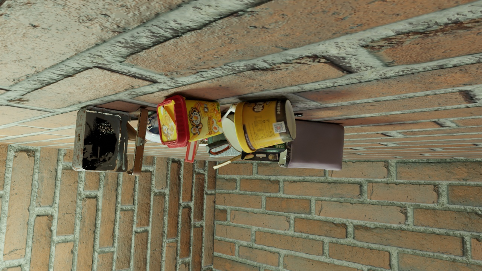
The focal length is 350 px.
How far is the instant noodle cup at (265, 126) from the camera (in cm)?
78.3
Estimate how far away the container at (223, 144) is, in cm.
111.1
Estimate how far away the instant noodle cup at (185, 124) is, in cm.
80.3
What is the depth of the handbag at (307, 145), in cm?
106.8
